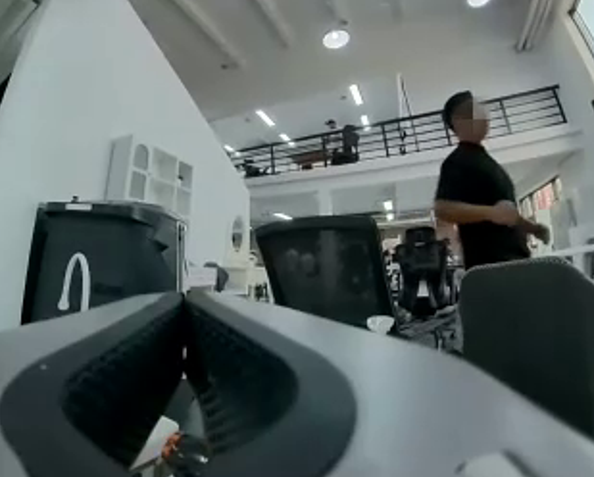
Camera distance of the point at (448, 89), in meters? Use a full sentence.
The distance from the camera to the point at (448, 89) is 5.914 meters.
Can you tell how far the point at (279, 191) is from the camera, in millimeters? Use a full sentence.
The point at (279, 191) lies at roughly 6319 millimeters from the camera.
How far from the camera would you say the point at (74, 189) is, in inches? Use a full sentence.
The distance between the lens and the point at (74, 189) is 69.9 inches.
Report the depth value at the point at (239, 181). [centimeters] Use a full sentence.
Measured from the camera, the point at (239, 181) is 450.7 centimeters away.
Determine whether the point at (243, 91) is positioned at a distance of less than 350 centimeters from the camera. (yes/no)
no
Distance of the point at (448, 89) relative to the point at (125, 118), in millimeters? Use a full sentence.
A straight line from the point at (125, 118) to the point at (448, 89) would be 6520 millimeters long.
